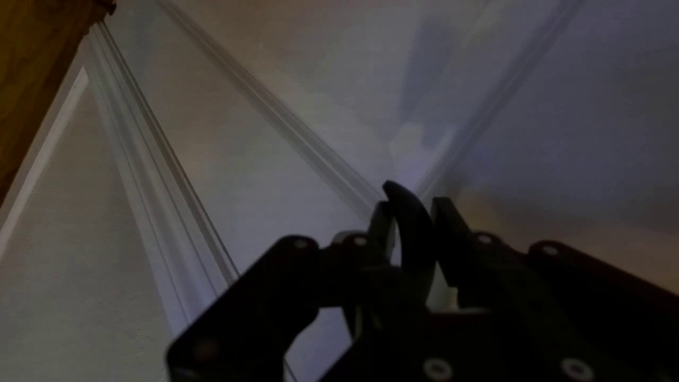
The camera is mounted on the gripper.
So how far away from us is the spot at (593, 211) in this picture? Report lengths in millimeters. Use a full sentence.

The camera is separated from the spot at (593, 211) by 170 mm.

Tell me how far into the scene the dark lever handle at (416, 234) sits, measured from the camera. Report lengths in millimeters. Use a full sentence.

The distance between the camera and the dark lever handle at (416, 234) comes out to 162 mm.

What's the z-distance of the door at (238, 143) from the camera? Report lengths in millimeters. Use a full sentence.

From the viewpoint of this photo, the door at (238, 143) is 364 mm away.

What is the distance between the spot at (565, 21) and the door at (238, 143), measured point to point? Report lengths in millimeters. Use a full sentence.

distance from the spot at (565, 21) to the door at (238, 143) is roughly 271 mm

